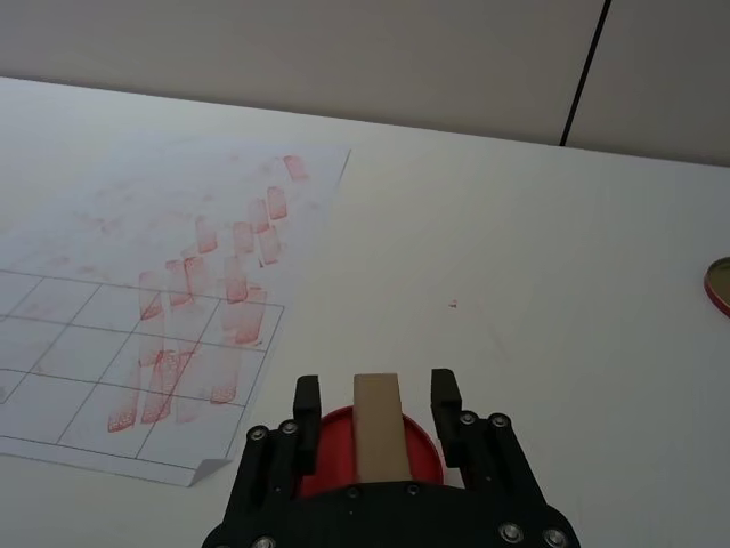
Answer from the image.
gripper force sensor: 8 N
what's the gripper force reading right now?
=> 8 N
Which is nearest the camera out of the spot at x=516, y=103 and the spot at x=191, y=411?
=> spot at x=191, y=411
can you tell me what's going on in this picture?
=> a black gripper is over a wooden block and a round red object on a white table, next to a sheet of paper with grid lines and red stamped marks.
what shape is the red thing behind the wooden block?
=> it's round, like a shallow dish or lid.
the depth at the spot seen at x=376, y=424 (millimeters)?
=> 152
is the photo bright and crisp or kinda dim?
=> kinda dim and a bit soft
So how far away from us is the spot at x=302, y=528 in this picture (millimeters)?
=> 101
